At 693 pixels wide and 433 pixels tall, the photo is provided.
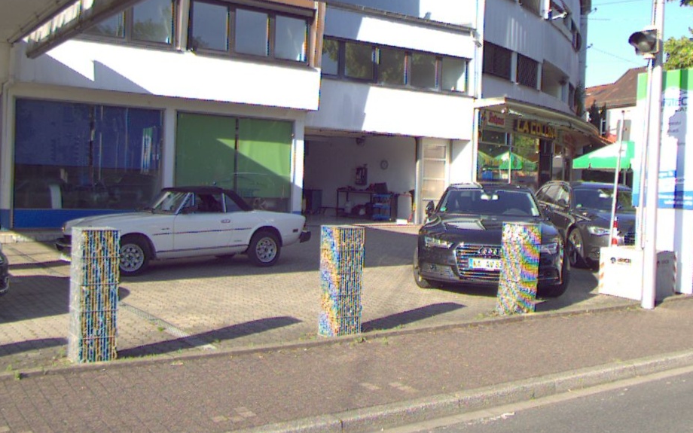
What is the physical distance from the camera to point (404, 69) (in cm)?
2188

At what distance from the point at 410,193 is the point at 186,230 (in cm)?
1283

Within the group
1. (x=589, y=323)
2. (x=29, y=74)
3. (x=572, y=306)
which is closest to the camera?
(x=589, y=323)

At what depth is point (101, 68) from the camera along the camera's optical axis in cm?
1602

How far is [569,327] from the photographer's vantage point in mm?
7500

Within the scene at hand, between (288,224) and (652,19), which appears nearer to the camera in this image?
(652,19)

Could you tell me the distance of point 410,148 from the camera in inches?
977

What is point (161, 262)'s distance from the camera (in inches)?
465

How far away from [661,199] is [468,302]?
3741 millimetres

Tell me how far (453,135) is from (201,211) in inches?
539

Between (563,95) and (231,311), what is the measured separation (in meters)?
29.6

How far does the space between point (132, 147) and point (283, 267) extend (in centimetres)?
763

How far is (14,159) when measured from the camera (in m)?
15.9

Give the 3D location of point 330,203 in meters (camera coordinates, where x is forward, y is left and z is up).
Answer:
(27.17, 0.63, 0.46)

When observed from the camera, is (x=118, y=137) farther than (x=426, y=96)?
No

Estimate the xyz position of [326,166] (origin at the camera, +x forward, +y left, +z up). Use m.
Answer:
(27.23, 0.75, 1.80)

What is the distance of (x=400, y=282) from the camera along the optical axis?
10.3 m

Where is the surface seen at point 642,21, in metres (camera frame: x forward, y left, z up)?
(8.93, -3.53, 2.24)

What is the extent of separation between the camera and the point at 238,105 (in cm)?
1877

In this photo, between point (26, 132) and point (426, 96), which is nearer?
point (26, 132)

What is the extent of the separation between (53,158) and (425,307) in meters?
11.1

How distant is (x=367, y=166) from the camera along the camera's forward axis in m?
26.0

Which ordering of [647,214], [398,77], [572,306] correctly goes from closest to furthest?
[572,306], [647,214], [398,77]
